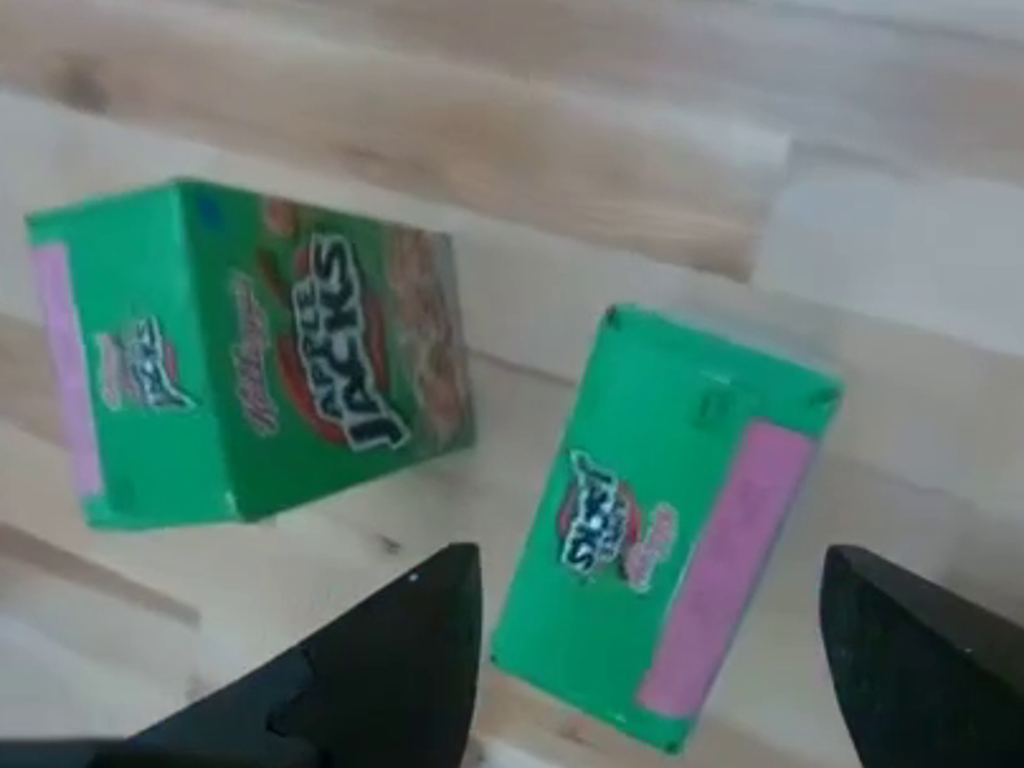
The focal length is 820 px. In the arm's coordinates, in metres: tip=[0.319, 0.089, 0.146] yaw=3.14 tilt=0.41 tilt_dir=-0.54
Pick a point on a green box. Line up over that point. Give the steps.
Green box: at (703, 414)
Spot straight below the gripper: (706, 527)
Gap right in the image ~ -0.002 m
Gap up in the image ~ 0.019 m
Image right, in the arm's axes = (cos(yaw), sin(yaw)) = (cos(3.14), sin(3.14)) = (-1.000, 0.002)
Image up, in the arm's axes = (-sin(yaw), cos(yaw)) = (-0.002, -1.000)
Move = gap right * image right + gap up * image up = -0.002 * (-1.000, 0.002) + 0.019 * (-0.002, -1.000) = (0.002, -0.019) m
Goal = tip + move = (0.319, 0.089) + (0.002, -0.019) = (0.321, 0.070) m
Distance to move = sqrt(0.002**2 + (-0.019)**2) = 0.019 m
Already lined up (within 0.02 m)? 0.019 < 0.02, so yes
